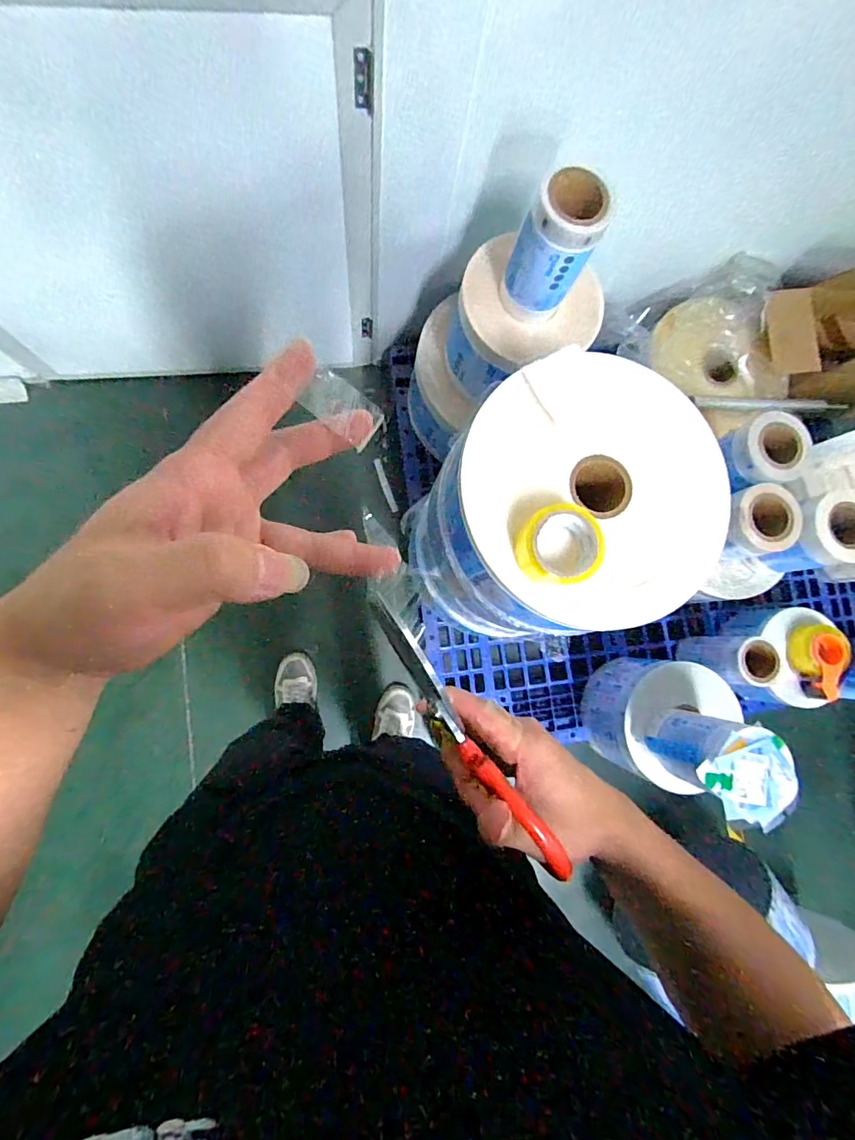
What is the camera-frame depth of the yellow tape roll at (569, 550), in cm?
63.9
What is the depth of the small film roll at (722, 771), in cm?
91.1
